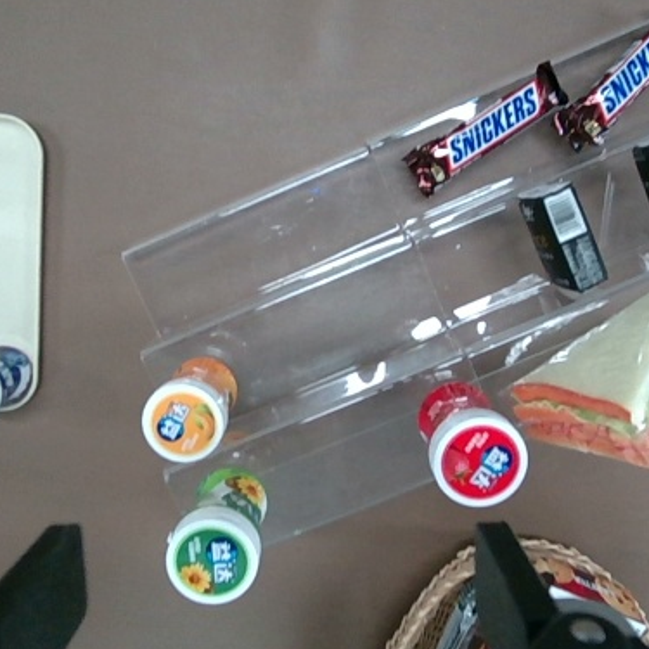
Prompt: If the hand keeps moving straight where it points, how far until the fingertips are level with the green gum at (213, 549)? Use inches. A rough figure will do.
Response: 9 in.

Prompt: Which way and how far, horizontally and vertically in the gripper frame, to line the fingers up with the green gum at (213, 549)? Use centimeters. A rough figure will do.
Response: Left: 6 cm, then down: 13 cm.

